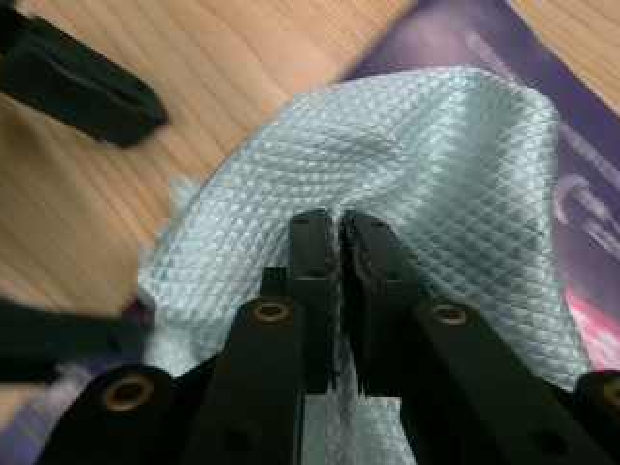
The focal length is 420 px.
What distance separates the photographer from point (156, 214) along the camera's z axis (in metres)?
0.126

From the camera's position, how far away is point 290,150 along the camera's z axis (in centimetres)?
9.3

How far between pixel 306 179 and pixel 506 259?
1.78 inches

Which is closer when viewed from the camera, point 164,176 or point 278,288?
point 278,288

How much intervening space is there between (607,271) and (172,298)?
11.4 centimetres

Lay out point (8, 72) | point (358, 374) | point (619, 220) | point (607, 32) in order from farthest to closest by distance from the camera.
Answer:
point (607, 32)
point (619, 220)
point (8, 72)
point (358, 374)

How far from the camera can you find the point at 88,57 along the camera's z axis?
4.22 inches

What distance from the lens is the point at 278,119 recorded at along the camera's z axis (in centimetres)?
9.5

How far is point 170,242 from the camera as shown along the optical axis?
0.092 m

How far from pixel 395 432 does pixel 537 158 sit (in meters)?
0.065

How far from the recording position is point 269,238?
0.094 m

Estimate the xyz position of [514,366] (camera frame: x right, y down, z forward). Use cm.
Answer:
(2.7, 1.7, 5.5)

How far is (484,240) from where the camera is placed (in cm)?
9.0

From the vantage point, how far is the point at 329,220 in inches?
3.78

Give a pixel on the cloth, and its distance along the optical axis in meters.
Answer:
(432,146), 0.102 meters

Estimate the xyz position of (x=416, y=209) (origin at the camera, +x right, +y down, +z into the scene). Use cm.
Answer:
(2.5, -0.6, 10.0)

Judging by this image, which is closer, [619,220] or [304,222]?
[304,222]

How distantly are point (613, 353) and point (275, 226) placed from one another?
3.74 inches
